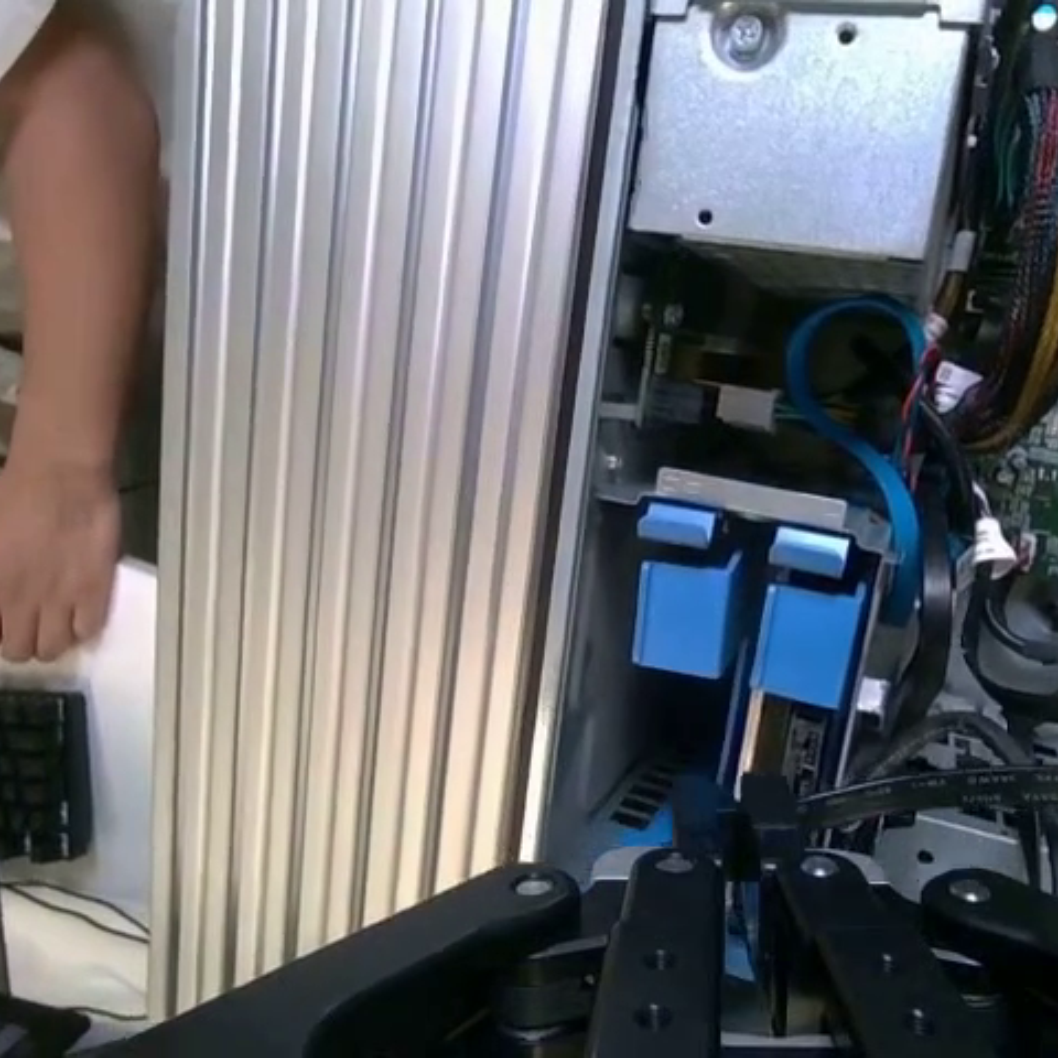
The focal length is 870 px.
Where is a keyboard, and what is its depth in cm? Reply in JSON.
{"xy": [18, 774], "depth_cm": 62.3}
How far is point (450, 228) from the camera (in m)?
0.38
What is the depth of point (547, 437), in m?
0.38
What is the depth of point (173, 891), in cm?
48.8
